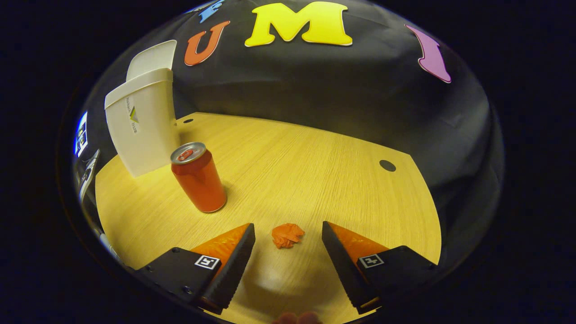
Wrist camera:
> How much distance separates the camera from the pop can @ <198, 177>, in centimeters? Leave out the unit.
15.6
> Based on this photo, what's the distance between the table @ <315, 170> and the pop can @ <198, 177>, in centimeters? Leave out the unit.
22.7
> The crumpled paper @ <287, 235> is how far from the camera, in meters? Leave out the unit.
0.169
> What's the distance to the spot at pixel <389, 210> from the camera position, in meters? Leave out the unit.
0.216
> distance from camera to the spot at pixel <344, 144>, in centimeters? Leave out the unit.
41.5
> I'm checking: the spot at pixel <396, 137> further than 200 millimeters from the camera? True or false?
True.
